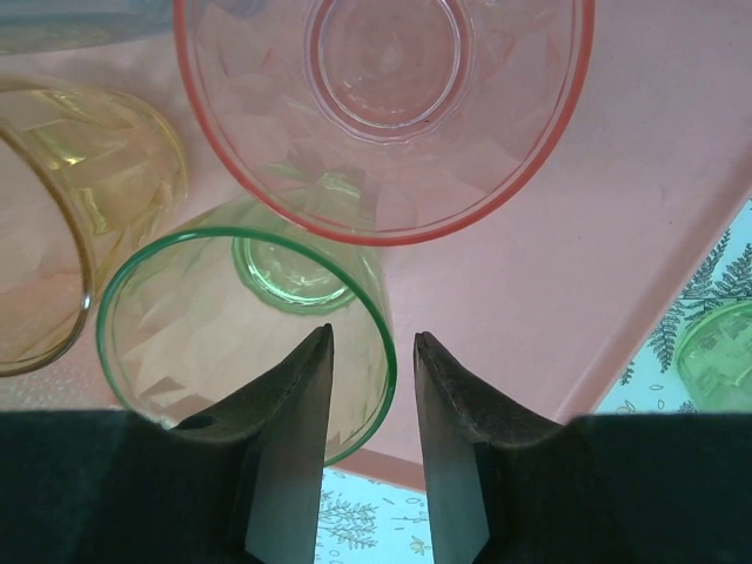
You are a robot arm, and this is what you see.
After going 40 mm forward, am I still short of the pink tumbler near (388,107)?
yep
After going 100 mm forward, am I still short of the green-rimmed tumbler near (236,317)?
nope
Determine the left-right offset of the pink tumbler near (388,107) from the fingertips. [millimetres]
right 5 mm
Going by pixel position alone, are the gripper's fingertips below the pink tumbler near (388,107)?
yep
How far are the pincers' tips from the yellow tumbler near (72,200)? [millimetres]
90 mm
